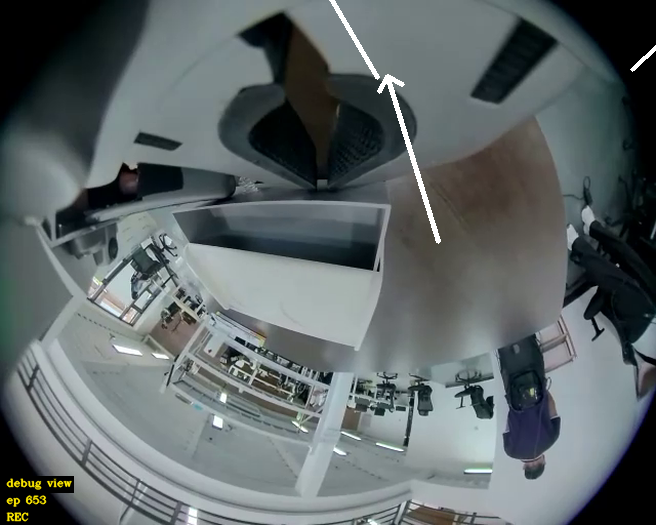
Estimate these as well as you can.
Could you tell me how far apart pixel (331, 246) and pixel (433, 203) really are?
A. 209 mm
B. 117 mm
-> B. 117 mm
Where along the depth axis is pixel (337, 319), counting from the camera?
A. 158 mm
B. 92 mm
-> A. 158 mm
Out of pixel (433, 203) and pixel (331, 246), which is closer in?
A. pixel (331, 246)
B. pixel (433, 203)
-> B. pixel (433, 203)
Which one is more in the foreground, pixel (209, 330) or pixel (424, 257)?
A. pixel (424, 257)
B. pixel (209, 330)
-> A. pixel (424, 257)
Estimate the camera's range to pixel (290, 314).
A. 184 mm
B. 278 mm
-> A. 184 mm
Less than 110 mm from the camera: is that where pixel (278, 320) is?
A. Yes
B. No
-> B. No
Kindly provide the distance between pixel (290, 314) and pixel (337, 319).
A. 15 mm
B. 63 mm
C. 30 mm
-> B. 63 mm
